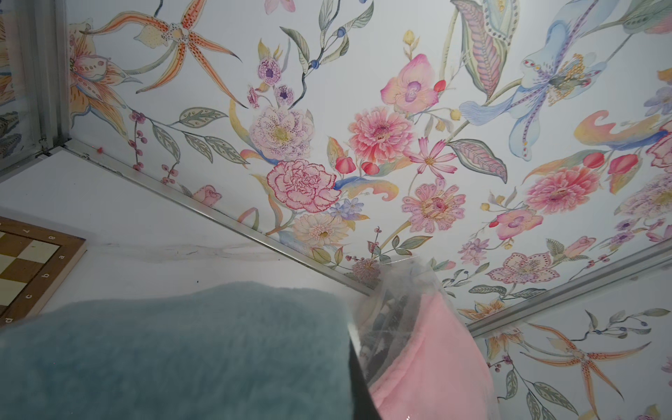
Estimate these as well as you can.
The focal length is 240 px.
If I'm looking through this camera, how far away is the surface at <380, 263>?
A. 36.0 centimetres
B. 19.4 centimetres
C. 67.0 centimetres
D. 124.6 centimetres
C. 67.0 centimetres
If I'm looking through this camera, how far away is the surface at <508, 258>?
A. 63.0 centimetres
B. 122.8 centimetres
A. 63.0 centimetres
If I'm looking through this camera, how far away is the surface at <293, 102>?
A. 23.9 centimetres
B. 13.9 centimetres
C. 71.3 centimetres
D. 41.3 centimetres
D. 41.3 centimetres
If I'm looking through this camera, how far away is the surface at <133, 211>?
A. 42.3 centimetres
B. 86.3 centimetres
A. 42.3 centimetres
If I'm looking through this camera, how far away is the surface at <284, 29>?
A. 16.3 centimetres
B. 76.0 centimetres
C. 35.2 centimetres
C. 35.2 centimetres
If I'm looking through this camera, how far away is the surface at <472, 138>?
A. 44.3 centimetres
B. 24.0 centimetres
A. 44.3 centimetres
